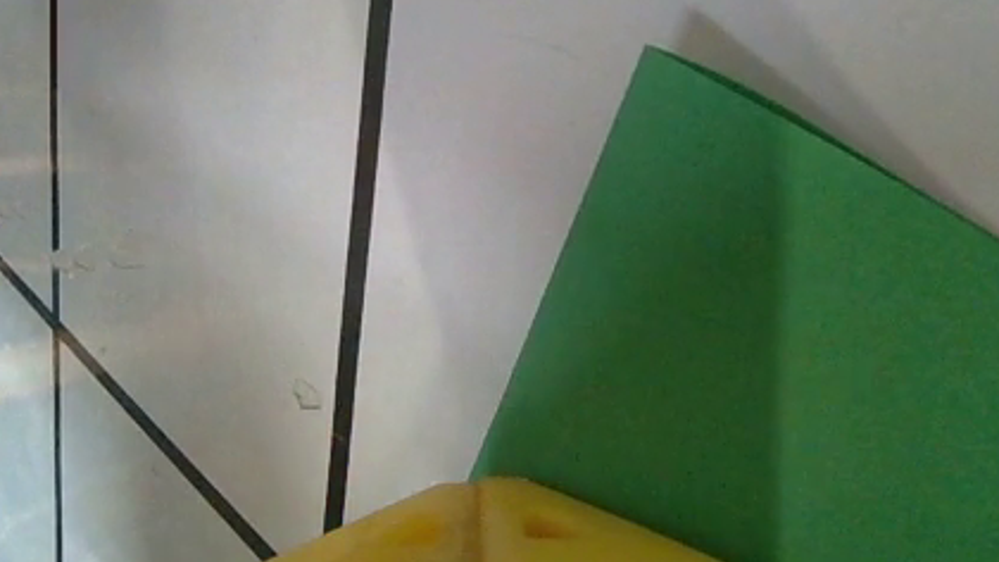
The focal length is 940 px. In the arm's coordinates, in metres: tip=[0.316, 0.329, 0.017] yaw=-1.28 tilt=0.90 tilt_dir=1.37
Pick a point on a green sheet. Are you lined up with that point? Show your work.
Green sheet: pixel (795, 367)
Spot straight below the gripper: (515, 518)
Gap right in the picture ≈ 0.033 m
Gap up in the picture ≈ 0.023 m
Picture right, in the arm's axes = (cos(yaw), sin(yaw)) = (cos(-1.28), sin(-1.28)) = (0.287, -0.958)
Picture up, in the arm's axes = (-sin(yaw), cos(yaw)) = (0.958, 0.287)
Move = gap right · picture right + gap up · picture up = 0.033 · (0.287, -0.958) + 0.023 · (0.958, 0.287) = (0.032, -0.025) m
Target = tip + move = (0.316, 0.329) + (0.032, -0.025) = (0.348, 0.304) m
Length of the move = √(0.032² + (-0.025)²) = 0.041 m
Lined up (within 0.02 m)? 0.041 ≥ 0.02, so no
